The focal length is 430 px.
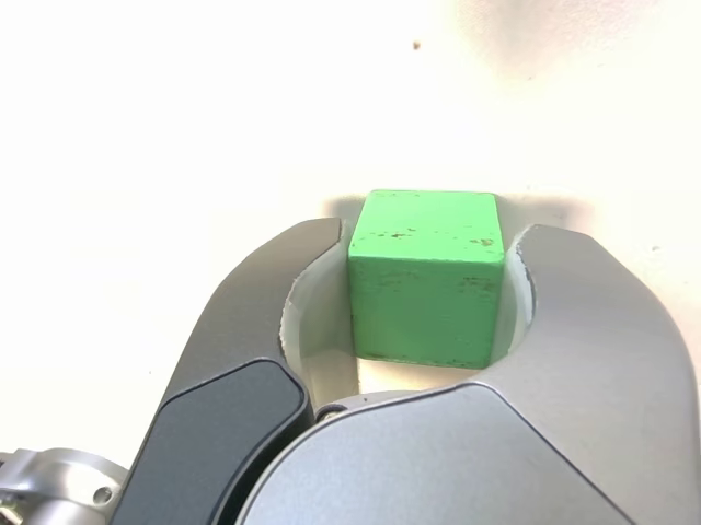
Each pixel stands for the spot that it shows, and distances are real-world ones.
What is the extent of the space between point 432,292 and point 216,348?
0.172ft

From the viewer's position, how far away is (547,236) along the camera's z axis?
91 millimetres

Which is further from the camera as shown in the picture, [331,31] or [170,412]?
[331,31]

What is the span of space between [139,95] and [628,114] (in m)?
0.14

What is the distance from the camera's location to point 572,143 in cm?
10.8

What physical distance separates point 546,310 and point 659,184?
0.07 meters

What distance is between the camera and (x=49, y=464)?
0.28 metres

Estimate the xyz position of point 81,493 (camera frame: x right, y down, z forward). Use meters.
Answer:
(-0.177, 0.154, 0.282)

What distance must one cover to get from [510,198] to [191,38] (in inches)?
3.90

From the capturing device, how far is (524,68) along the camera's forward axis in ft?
0.33

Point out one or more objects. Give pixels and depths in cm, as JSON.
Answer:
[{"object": "green block", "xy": [427, 273], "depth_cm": 10.1}]

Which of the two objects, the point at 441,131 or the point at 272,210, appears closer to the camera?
the point at 441,131

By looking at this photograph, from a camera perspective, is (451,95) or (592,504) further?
(451,95)

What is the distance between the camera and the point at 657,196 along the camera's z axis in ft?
0.36

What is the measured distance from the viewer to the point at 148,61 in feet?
0.40

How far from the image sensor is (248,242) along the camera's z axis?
154 mm

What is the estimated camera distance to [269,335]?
0.255ft

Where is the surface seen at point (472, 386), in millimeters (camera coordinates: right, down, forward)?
(18, 18, 61)
